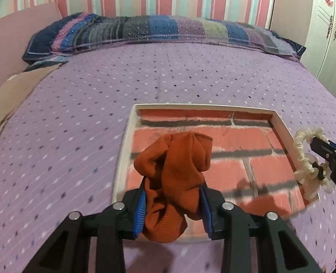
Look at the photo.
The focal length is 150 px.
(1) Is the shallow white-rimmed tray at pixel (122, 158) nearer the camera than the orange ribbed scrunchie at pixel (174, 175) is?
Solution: No
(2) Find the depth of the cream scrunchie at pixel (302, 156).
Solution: 4.7 inches
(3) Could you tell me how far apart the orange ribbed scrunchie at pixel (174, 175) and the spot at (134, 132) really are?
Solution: 8.4 inches
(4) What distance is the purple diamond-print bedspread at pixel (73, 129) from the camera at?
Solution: 11.8 inches
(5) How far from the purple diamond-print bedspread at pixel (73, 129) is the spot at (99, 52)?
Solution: 23.9 inches
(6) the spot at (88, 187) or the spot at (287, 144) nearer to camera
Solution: The spot at (88, 187)
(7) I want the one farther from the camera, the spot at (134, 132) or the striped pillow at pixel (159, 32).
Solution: The striped pillow at pixel (159, 32)
